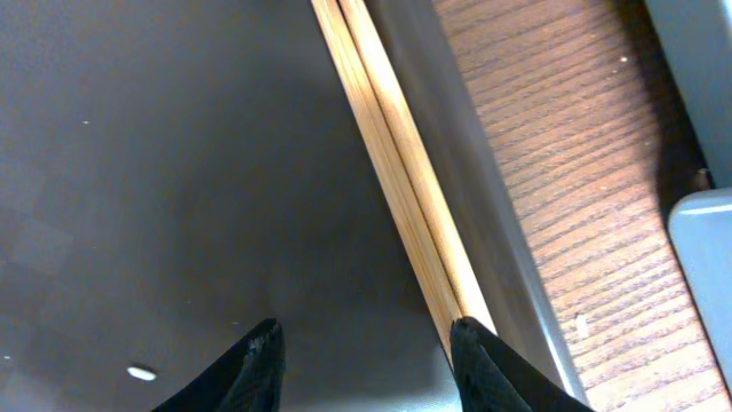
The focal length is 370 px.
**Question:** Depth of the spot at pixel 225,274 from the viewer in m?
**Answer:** 0.096

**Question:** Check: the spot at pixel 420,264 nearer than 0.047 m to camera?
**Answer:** no

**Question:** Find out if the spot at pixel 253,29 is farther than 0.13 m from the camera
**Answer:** no

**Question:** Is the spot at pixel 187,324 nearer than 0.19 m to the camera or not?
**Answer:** yes

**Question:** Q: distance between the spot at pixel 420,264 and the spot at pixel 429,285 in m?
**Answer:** 0.006

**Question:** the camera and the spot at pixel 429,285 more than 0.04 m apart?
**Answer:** yes

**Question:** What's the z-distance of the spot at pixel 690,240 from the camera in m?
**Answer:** 0.104

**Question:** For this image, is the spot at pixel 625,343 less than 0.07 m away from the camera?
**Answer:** no

